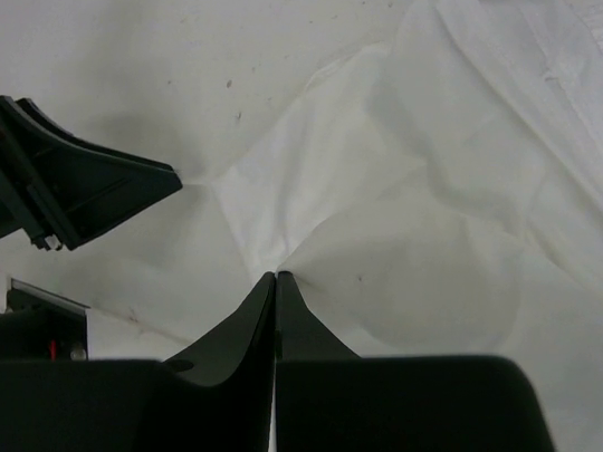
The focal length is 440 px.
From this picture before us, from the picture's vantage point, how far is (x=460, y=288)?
0.747ft

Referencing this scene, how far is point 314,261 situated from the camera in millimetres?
274

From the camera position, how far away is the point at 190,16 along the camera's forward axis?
33.8 centimetres

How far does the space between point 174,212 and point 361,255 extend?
17.5 centimetres

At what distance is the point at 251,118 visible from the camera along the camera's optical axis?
1.011 feet

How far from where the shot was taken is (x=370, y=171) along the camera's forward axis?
0.258 meters

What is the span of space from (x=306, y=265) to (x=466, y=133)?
120mm

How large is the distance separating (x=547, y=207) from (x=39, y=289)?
0.531 meters

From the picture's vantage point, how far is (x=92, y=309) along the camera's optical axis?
440 mm

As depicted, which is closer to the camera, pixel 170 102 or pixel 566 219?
pixel 566 219

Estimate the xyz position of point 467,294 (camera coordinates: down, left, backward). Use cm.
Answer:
(3.5, -8.5, -22.6)

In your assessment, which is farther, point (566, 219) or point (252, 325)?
point (566, 219)

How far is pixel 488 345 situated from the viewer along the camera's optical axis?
22.2 cm

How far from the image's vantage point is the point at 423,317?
0.238 meters

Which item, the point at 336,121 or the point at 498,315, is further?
the point at 336,121

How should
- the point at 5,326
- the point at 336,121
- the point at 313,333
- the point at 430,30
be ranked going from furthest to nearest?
the point at 5,326 → the point at 336,121 → the point at 430,30 → the point at 313,333

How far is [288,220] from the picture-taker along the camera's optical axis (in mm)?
293

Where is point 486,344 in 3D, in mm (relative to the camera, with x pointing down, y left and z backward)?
(60, -93, -223)

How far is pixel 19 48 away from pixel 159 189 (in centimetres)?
36.6

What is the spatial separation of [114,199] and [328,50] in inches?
6.63

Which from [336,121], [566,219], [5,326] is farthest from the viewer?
[5,326]

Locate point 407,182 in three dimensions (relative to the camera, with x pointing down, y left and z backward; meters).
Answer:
(-0.024, -0.059, -0.246)

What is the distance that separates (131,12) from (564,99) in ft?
1.148
